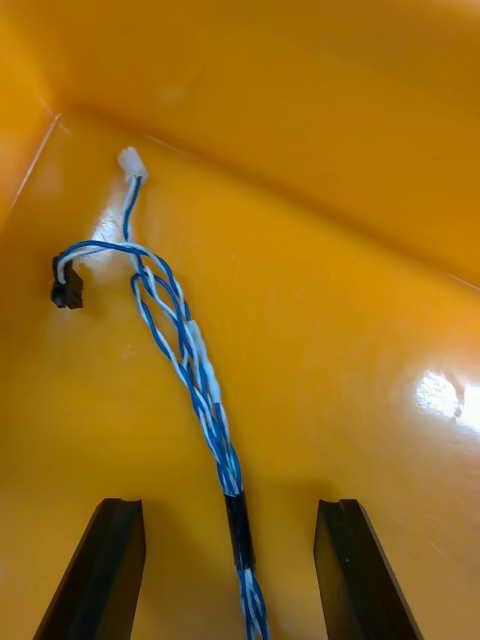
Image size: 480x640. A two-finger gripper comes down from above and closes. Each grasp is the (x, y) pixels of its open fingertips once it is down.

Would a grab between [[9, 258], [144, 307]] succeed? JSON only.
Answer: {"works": true}

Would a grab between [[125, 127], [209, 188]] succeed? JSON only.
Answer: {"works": false, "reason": "misses"}

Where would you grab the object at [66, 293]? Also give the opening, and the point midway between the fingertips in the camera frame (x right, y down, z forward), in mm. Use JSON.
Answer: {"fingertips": [[34, 237], [135, 301]], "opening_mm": 33, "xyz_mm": [-39, -14, 105]}

